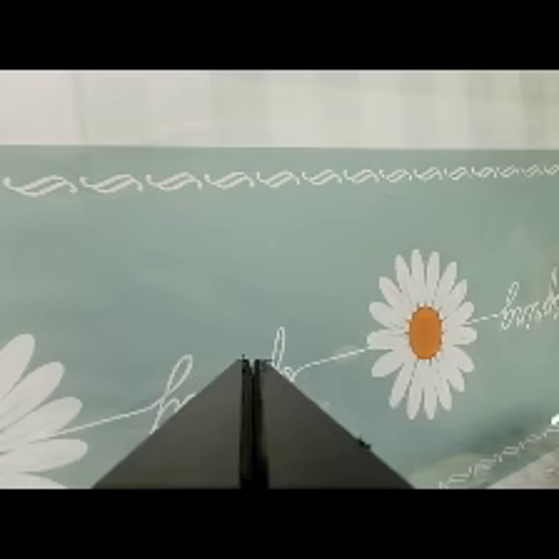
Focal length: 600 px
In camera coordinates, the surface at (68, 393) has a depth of 27.8 cm.
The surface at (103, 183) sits 29.1 cm from the camera.
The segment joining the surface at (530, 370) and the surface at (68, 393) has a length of 39.0 cm.
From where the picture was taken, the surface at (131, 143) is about 29.9 cm away.
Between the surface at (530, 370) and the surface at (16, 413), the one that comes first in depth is the surface at (16, 413).
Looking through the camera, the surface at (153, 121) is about 30.6 cm away.
